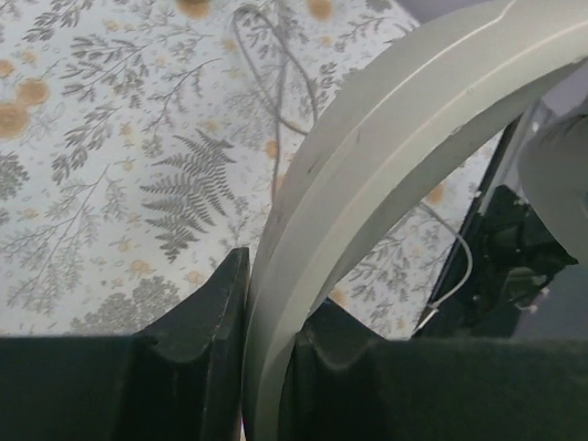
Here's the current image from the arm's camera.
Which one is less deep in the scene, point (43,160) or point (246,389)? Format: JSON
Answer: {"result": "point (246,389)"}
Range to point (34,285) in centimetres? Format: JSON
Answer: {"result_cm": 40.6}
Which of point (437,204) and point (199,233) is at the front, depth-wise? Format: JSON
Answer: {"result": "point (199,233)"}
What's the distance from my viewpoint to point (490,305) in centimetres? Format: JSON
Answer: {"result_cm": 61.4}
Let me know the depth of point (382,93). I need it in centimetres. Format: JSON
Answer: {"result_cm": 9.8}
